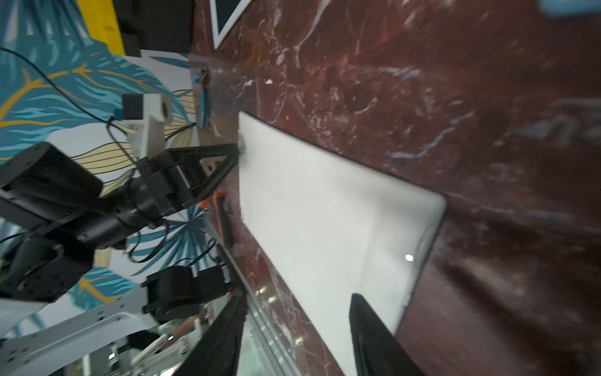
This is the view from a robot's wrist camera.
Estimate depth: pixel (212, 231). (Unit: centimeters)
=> 63.3
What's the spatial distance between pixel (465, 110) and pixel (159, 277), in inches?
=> 19.3
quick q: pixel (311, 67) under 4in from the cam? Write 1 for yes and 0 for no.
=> 0
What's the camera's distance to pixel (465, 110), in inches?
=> 3.2
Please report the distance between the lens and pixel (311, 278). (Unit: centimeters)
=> 19.4
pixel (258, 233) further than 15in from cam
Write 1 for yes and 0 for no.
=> 0
